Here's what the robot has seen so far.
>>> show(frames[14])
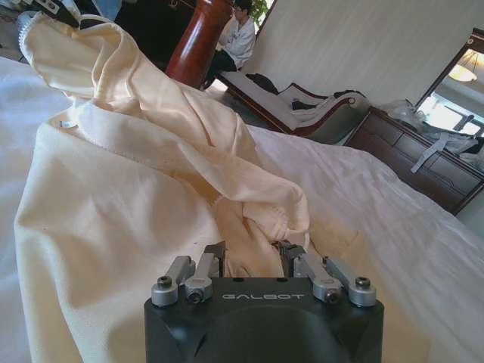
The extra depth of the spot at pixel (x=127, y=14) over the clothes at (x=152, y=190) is 2.5 m.
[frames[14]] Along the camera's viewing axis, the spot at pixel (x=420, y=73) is 3.0 m out.
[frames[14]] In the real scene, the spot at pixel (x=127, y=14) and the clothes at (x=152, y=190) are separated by 3.1 m, point to point.
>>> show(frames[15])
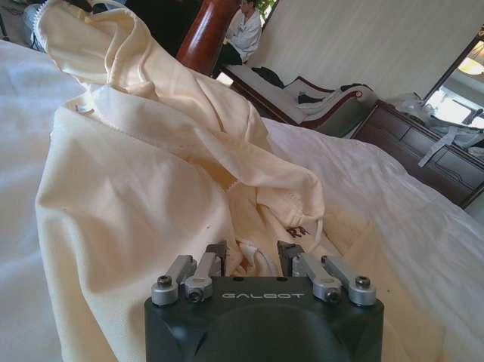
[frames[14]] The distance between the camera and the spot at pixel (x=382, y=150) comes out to 2.8 m.
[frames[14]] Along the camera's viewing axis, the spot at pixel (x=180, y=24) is 3.1 m out.
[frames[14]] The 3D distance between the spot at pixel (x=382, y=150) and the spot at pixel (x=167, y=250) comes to 3.0 m.
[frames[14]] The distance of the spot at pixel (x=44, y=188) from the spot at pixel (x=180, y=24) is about 3.4 m.
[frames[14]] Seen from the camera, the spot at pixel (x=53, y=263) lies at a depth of 0.2 m.
